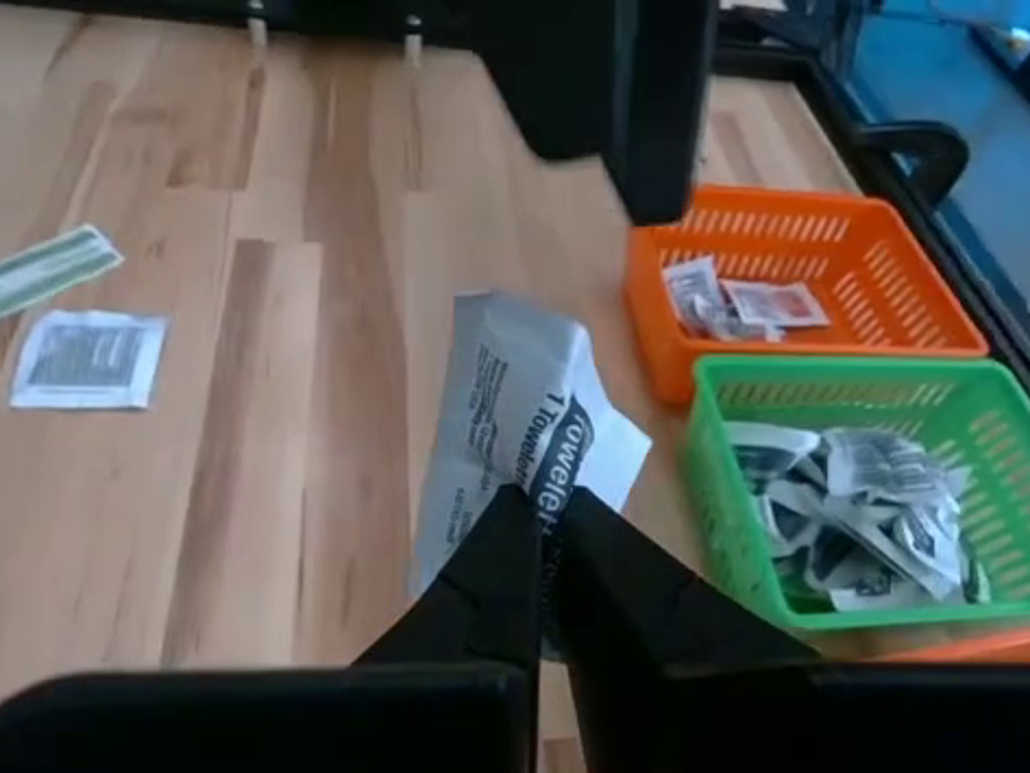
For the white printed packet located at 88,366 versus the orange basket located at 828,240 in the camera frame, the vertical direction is down.
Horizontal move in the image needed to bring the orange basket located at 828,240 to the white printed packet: left.
